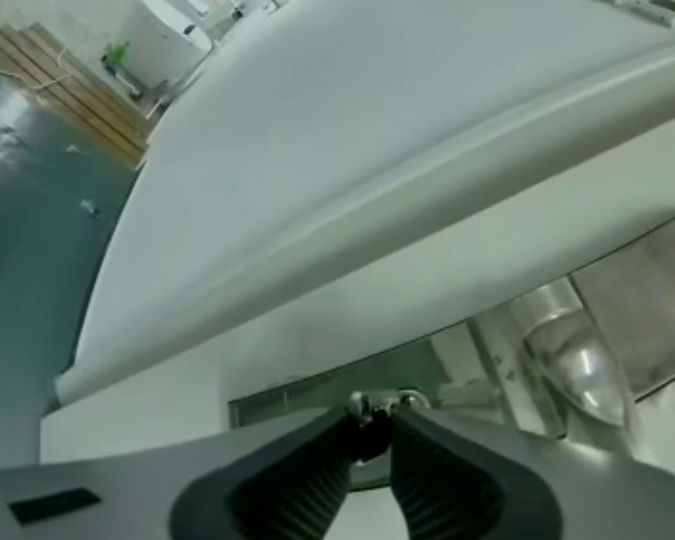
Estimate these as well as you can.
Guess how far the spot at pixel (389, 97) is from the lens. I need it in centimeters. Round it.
36

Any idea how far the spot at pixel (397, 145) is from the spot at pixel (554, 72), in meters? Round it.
0.20

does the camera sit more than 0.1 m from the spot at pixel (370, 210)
Yes.

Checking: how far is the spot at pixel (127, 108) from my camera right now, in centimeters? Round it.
172

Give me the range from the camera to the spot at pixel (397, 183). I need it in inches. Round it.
10

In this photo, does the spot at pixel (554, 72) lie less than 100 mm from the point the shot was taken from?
No.

